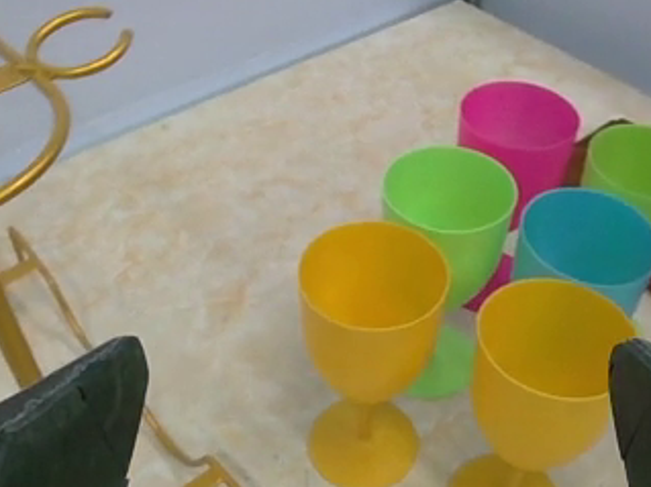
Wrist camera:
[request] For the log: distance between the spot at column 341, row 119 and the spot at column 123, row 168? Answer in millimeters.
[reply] 224 mm
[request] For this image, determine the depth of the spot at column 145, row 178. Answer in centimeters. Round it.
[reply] 75 cm
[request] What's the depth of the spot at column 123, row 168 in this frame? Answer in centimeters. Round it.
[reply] 76 cm
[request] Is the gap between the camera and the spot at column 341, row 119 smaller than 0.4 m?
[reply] no
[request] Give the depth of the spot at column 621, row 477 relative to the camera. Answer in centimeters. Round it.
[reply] 52 cm
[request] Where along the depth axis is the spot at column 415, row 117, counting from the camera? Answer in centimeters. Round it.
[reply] 83 cm
